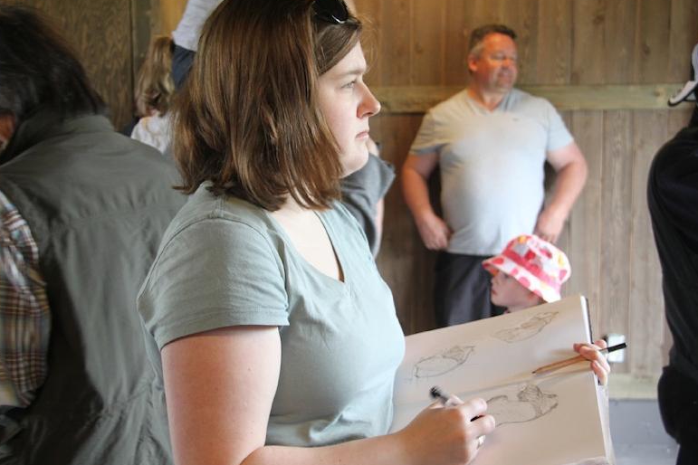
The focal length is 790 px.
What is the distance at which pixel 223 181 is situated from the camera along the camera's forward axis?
100 cm

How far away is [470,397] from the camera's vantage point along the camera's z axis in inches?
44.7

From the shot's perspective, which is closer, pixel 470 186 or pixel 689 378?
pixel 689 378

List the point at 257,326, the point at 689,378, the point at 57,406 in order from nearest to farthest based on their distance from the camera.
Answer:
the point at 257,326 → the point at 57,406 → the point at 689,378

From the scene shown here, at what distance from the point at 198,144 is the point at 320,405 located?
0.38 metres

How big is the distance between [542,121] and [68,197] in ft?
8.26

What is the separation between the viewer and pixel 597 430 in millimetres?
983

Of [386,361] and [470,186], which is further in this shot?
[470,186]

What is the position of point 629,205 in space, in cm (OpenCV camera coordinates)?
(131, -12, 371)

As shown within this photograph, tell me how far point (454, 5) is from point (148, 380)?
2588mm

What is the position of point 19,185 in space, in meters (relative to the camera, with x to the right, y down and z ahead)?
(-0.61, -0.09, 1.46)

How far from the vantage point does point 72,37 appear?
11.6 feet

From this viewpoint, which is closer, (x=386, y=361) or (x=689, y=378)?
(x=386, y=361)

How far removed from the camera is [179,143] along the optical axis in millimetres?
1085

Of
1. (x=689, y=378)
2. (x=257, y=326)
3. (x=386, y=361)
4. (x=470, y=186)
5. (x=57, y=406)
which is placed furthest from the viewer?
(x=470, y=186)

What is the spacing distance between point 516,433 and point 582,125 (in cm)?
291

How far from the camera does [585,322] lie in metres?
1.31

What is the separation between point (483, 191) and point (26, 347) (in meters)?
2.39

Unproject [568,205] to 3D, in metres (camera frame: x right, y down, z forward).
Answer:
(0.99, -0.12, 3.57)

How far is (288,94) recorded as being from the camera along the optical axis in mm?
990

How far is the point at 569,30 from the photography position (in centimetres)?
363

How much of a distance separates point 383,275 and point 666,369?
191 cm

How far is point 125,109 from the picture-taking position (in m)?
3.67
